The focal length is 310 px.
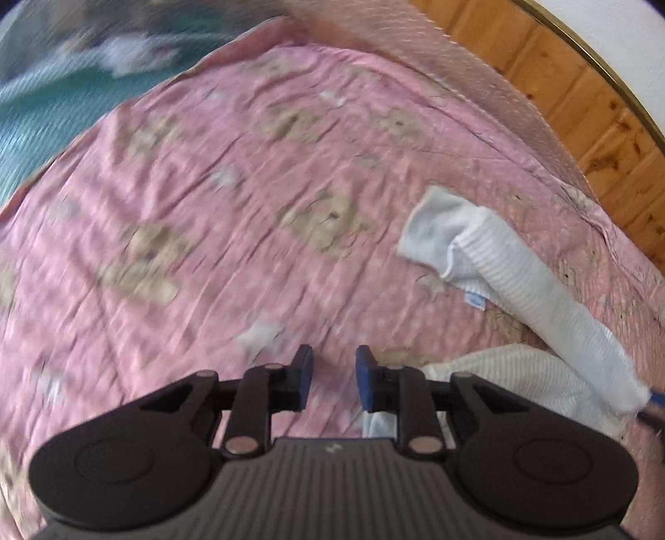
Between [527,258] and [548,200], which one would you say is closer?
[527,258]

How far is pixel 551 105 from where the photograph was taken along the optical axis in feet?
1.007

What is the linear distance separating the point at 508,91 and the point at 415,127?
5.51 inches

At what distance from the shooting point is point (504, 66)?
0.297 meters

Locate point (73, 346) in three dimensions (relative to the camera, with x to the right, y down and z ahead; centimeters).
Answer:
(-14.7, 3.6, 12.6)

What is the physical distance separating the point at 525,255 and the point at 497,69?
12.32 inches

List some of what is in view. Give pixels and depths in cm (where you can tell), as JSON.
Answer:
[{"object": "pink quilted cover", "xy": [216, 200], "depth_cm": 20.1}, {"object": "blue-green cloth", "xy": [46, 104]}, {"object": "wooden headboard", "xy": [582, 108]}, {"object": "white ribbed garment", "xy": [511, 266], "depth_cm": 18.0}]

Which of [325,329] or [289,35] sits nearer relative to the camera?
[325,329]

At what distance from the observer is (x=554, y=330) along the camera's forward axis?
0.186m

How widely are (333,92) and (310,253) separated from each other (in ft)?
0.769

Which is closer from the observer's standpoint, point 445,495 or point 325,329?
point 445,495

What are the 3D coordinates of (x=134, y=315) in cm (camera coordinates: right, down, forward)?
(-11.3, 1.8, 14.8)

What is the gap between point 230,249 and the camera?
0.612 feet

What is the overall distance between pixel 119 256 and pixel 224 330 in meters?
0.086

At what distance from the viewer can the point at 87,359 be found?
12.6 centimetres

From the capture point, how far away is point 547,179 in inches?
14.31

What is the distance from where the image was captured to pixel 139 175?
191 mm

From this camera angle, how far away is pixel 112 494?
0.036m
